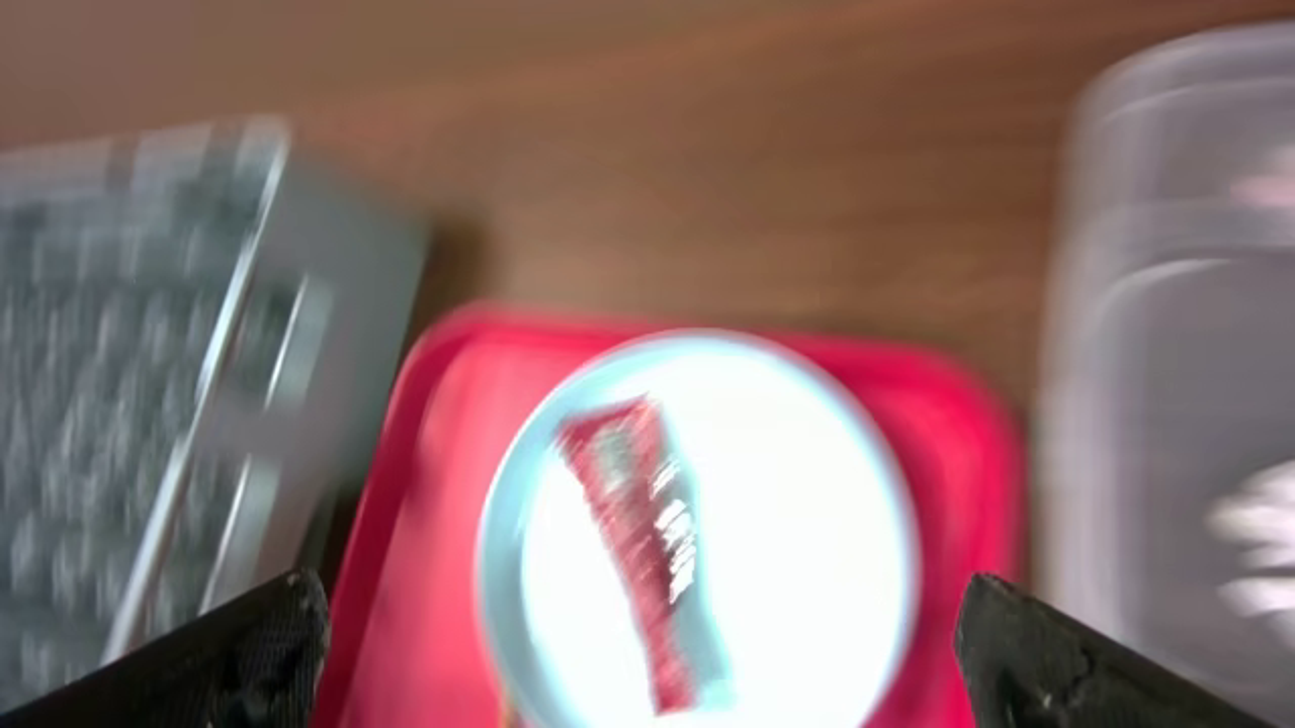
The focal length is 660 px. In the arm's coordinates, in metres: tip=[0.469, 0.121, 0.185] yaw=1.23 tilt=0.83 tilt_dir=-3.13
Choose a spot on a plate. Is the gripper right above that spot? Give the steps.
Plate: pixel (806, 526)
Going straight down, the gripper lands at: (812, 597)
Offset right in the image ≈ 0.000 m
Offset up in the image ≈ 0.027 m
Image right, in the arm's axes = (cos(yaw), sin(yaw)) = (cos(1.23), sin(1.23)) = (0.334, 0.942)
Image up, in the arm's axes = (-sin(yaw), cos(yaw)) = (-0.942, 0.334)
Move = offset right × image right + offset up × image up = 0.000 × (0.334, 0.942) + 0.027 × (-0.942, 0.334) = (-0.025, 0.009) m
Target = tip + move = (0.469, 0.121) + (-0.025, 0.009) = (0.444, 0.130) m
Distance to move = √((-0.025)² + 0.009²) = 0.027 m
Lined up (within 0.02 m)? 0.027 ≥ 0.02, so no
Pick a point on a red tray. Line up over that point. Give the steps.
Red tray: pixel (407, 670)
Going straight down, the gripper lands at: (812, 597)
Offset right in the image ≈ -0.201 m
Offset up in the image ≈ -0.035 m
Image right, in the arm's axes = (cos(yaw), sin(yaw)) = (cos(1.23), sin(1.23)) = (0.334, 0.942)
Image up, in the arm's axes = (-sin(yaw), cos(yaw)) = (-0.942, 0.334)
Move = offset right × image right + offset up × image up = -0.201 × (0.334, 0.942) + (-0.035) × (-0.942, 0.334) = (-0.034, -0.201) m
Target = tip + move = (0.469, 0.121) + (-0.034, -0.201) = (0.435, -0.080) m
Distance to move = √((-0.034)² + (-0.201)²) = 0.204 m
Lined up to begin with (within 0.02 m)? 0.204 ≥ 0.02, so no
